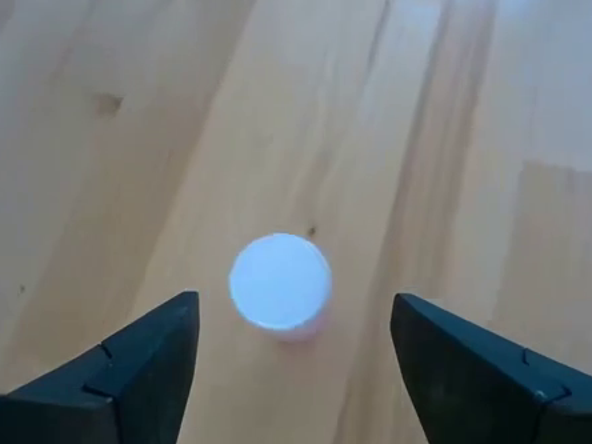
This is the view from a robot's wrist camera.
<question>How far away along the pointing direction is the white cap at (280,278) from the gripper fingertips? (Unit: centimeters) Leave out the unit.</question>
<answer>0.9</answer>
